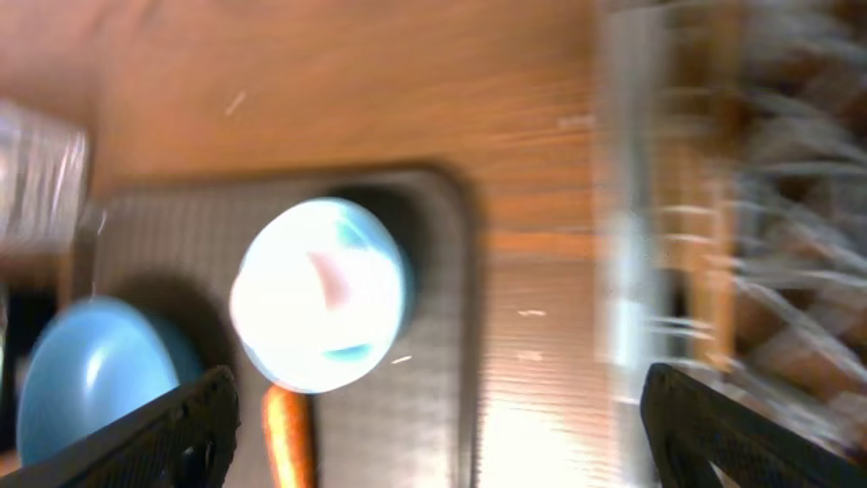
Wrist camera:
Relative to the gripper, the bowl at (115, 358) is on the left.
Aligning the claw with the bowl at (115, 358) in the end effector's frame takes 11 inches left and 8 inches down.
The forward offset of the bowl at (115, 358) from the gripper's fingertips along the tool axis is 10 inches.
